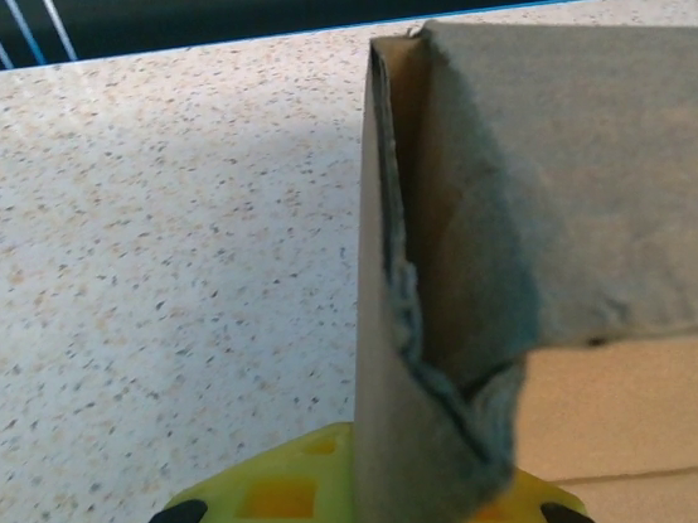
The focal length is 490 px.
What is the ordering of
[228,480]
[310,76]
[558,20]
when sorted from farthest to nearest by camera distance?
1. [558,20]
2. [310,76]
3. [228,480]

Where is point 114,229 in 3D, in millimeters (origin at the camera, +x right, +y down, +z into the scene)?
(-112, -15, 237)

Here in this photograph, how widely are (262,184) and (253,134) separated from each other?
1.50 inches

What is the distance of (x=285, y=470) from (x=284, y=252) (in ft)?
0.562

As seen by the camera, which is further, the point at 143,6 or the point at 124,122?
the point at 143,6

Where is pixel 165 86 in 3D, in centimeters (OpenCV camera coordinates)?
(-10.9, -10.4, 29.6)

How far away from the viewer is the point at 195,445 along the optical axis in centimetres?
18.7

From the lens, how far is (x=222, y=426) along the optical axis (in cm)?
19.1

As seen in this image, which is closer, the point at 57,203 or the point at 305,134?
the point at 57,203

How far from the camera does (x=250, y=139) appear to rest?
0.277 meters

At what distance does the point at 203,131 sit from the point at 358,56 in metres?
0.118

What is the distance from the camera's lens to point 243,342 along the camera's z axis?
211 mm

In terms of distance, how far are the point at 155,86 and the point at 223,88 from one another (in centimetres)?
4.0

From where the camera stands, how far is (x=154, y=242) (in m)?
0.235

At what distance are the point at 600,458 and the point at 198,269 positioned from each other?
181 mm

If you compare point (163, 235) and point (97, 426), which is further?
point (163, 235)

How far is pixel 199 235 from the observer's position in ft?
0.785

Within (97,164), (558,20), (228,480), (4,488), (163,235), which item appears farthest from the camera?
(558,20)

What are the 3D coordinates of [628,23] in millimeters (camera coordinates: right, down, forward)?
(217, -185, 373)

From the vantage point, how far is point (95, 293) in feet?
0.718

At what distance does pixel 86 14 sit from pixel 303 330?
0.801ft

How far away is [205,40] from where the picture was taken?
0.341 metres

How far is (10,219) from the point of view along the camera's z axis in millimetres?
237
